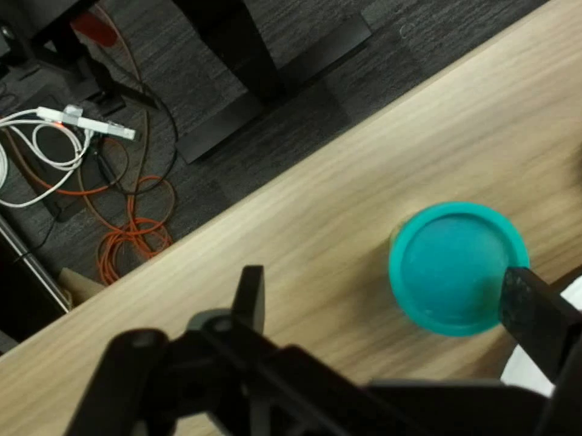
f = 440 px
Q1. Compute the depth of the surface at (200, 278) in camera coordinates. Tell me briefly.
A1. Looks like 23.1 cm.

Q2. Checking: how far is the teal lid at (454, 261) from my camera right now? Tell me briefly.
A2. About 17.0 cm.

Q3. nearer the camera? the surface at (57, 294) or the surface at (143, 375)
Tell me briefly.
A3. Closer: the surface at (143, 375)

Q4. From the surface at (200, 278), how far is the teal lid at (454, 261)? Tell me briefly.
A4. Around 12.7 cm, point to point.

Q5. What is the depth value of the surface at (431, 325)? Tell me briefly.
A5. I'd say 16.7 cm.

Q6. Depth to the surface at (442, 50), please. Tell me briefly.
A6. 124.9 cm or so.

